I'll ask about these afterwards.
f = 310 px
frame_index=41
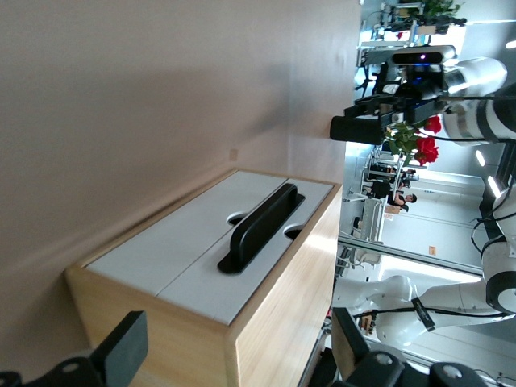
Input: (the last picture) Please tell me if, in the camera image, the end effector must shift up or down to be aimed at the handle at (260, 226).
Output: Up.
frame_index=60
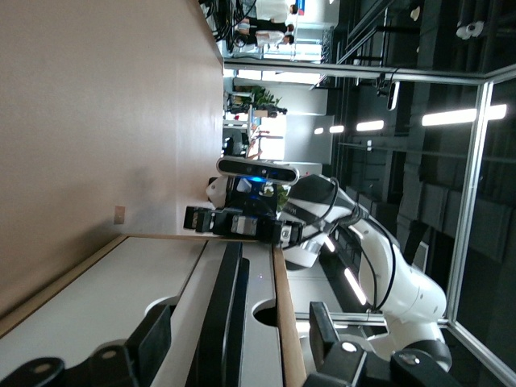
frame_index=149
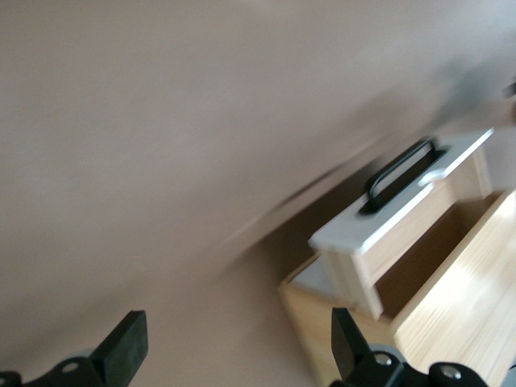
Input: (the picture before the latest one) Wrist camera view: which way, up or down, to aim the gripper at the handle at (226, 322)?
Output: Down.
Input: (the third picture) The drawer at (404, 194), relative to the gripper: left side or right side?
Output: Right.
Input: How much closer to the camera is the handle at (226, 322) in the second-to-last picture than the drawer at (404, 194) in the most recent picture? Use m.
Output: 0.23m.
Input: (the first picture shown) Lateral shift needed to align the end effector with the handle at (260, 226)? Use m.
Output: 0.01m right.
